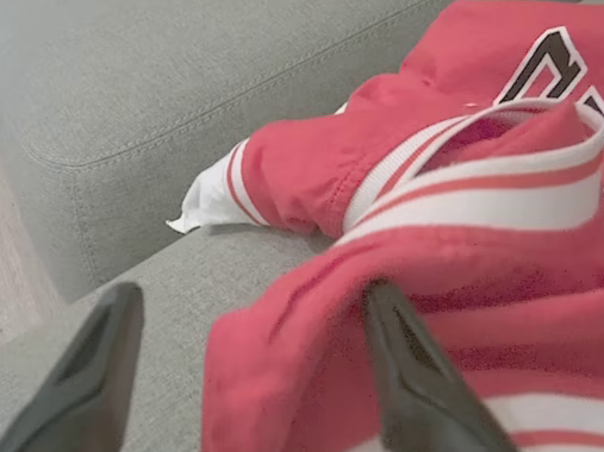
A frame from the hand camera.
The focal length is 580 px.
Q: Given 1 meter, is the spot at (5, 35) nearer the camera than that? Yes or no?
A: yes
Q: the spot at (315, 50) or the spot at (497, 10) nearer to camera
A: In the depth comparison of the spot at (315, 50) and the spot at (497, 10), the closer one is the spot at (497, 10).
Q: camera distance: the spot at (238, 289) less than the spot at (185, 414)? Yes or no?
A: no
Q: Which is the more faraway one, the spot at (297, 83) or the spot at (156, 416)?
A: For the spot at (297, 83) versus the spot at (156, 416), the deeper object is the spot at (297, 83).
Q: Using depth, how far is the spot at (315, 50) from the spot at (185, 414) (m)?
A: The spot at (185, 414) lies at a distance from the spot at (315, 50) of about 0.341 meters.
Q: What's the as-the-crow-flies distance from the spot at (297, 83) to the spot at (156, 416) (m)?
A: distance from the spot at (297, 83) to the spot at (156, 416) is roughly 0.319 meters
